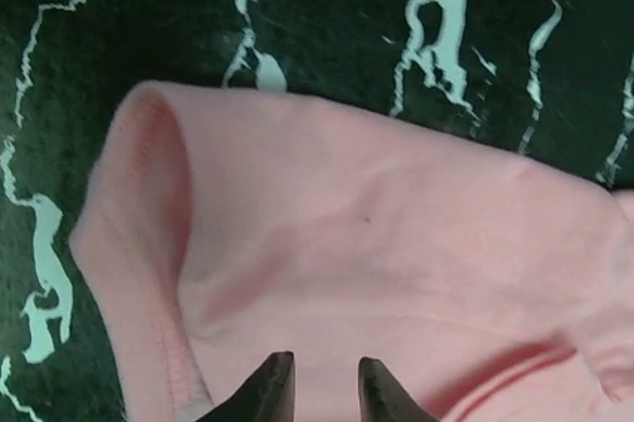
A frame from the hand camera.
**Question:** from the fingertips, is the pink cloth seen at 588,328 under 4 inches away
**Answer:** No

